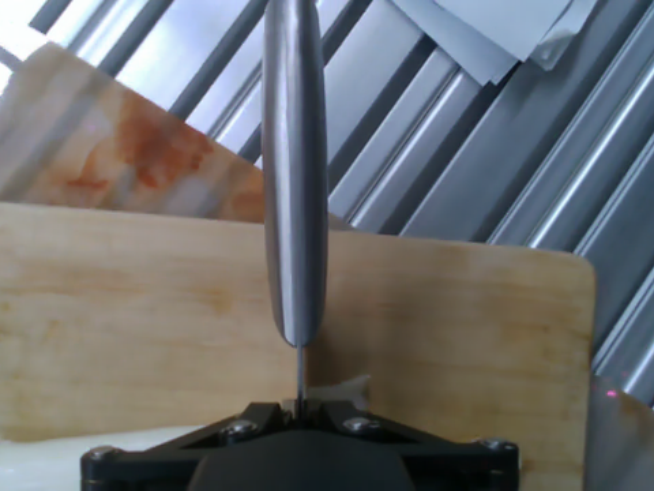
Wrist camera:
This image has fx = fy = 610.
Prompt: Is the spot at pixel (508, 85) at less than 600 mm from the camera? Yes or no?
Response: Yes

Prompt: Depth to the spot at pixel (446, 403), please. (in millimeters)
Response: 286 mm from the camera.

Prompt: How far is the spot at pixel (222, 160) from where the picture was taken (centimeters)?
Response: That's 30.1 cm.

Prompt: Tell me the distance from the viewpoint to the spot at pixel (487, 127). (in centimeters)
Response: Estimated at 31.4 cm.

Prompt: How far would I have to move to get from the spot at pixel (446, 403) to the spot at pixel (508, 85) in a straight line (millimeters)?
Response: ~161 mm

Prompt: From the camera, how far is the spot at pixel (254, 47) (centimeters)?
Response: 30.6 cm.

